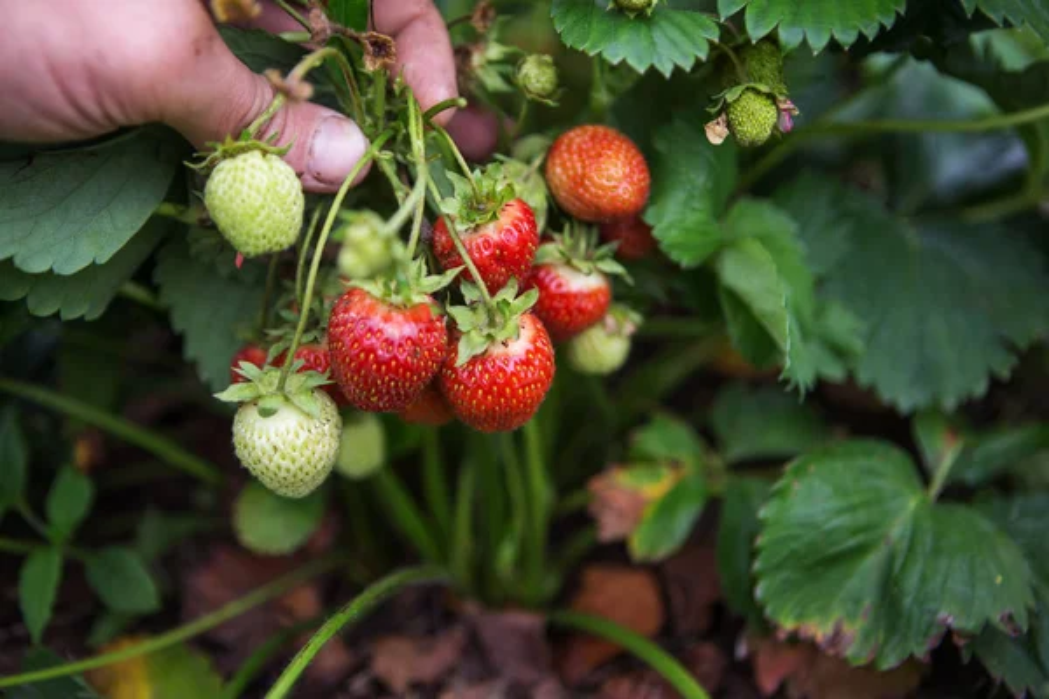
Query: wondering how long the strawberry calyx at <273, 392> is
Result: 0.026 meters
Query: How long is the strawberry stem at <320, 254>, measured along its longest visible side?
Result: 0.064 meters
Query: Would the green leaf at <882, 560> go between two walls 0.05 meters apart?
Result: no
